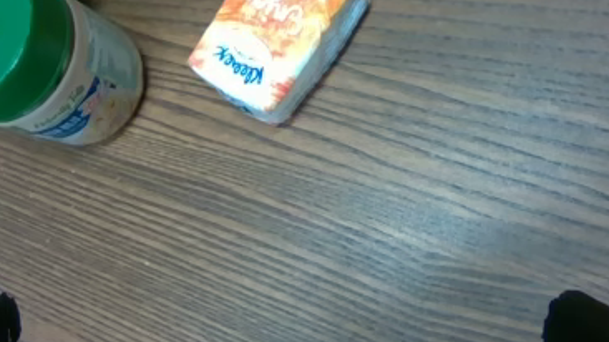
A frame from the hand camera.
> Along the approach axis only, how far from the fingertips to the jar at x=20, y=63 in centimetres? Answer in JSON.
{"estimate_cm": 12.3}
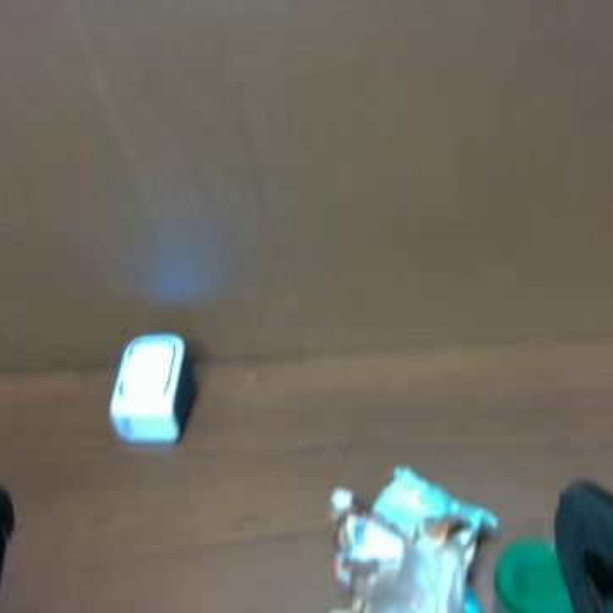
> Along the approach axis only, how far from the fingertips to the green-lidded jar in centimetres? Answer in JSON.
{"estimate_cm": 25.9}
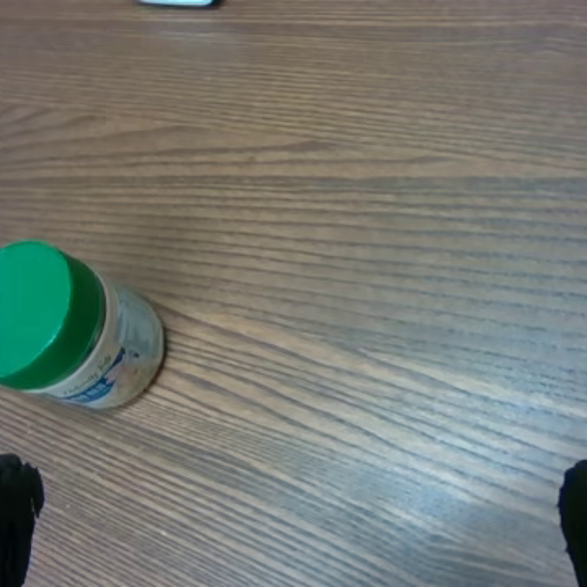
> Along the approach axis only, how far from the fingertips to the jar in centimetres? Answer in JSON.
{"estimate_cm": 12.1}
